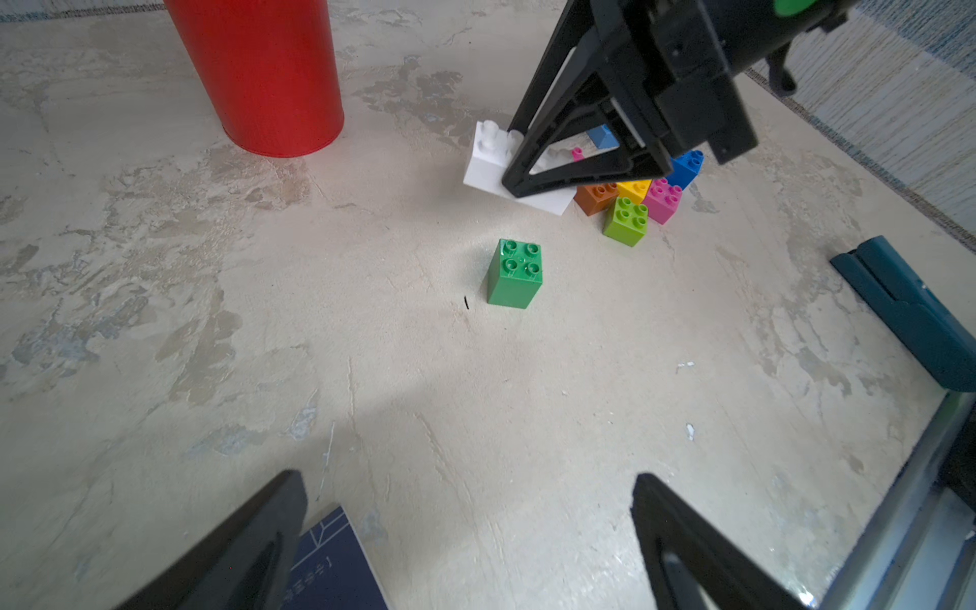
gripper tip distance to the green square plastic brick at (516, 261): 16 cm
fingertip aim correction toward the pink brick at (662, 200): 19 cm right, 2 cm up
tool-frame move to the blue brick at (682, 176): 21 cm right, 3 cm up, 30 cm forward
the pink brick at (662, 200) observed depth: 34 cm
